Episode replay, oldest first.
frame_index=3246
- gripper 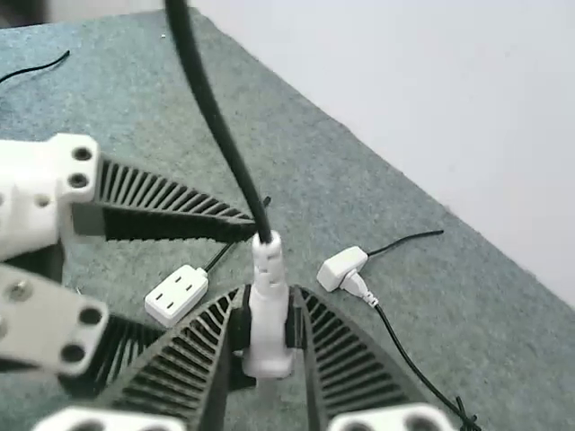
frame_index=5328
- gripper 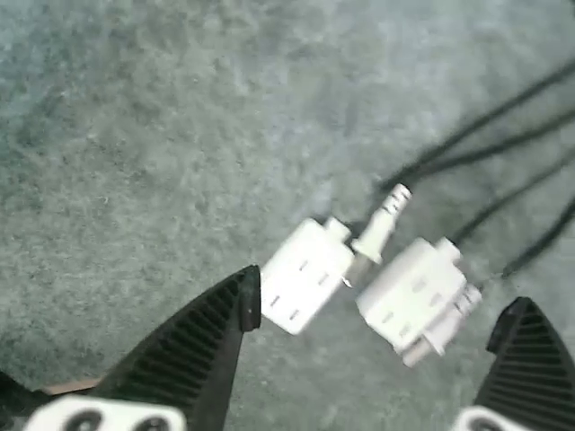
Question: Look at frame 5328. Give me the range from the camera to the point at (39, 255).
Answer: around 19.5 cm

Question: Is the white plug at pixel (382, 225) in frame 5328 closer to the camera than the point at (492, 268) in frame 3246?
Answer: yes

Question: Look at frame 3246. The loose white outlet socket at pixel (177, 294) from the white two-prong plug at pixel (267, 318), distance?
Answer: around 23.5 cm

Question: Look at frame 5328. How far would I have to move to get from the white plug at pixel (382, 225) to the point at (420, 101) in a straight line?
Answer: around 6.0 cm

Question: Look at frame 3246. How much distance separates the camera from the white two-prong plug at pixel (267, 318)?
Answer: around 10.9 cm

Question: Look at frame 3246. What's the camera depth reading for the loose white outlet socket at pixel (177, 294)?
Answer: around 32.5 cm

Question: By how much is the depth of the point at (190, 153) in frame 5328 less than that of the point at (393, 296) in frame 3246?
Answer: 21.2 cm

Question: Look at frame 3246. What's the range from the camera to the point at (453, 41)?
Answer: around 43.7 cm

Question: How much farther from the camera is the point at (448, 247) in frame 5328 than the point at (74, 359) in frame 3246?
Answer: 8.9 cm

